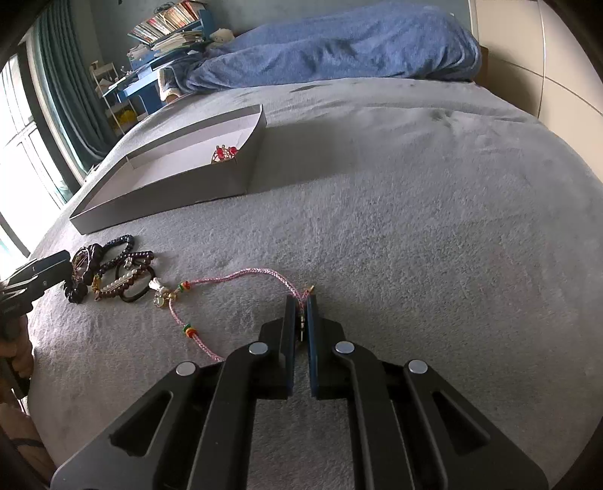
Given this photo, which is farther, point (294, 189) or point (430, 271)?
point (294, 189)

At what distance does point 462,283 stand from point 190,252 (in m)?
0.188

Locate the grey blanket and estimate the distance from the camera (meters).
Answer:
(415,227), 0.143 meters

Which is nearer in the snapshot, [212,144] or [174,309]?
[174,309]

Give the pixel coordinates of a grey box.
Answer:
(170, 188)

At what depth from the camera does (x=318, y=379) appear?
67 mm

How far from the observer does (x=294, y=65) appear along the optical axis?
0.689 metres

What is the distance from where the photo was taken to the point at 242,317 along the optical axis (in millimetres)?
122

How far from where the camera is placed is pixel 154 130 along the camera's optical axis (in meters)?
0.563

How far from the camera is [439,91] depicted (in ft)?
1.372

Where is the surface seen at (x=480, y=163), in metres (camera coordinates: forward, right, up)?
(0.181, 0.196, 0.090)

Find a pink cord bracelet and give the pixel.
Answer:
(256,271)

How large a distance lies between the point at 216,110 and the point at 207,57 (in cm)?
77.6

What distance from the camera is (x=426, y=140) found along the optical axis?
8.83 inches

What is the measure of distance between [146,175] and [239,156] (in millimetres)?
236

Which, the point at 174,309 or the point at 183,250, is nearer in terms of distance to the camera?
the point at 174,309

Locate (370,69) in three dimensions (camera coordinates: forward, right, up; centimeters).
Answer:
(61.9, 25.7, 63.5)

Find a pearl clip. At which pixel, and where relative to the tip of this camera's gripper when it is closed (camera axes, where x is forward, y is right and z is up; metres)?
[120,278], offset (0.027, -0.156, 0.009)

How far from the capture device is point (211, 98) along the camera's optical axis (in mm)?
720

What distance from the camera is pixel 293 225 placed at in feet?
0.539

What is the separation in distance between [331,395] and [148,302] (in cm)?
14.1
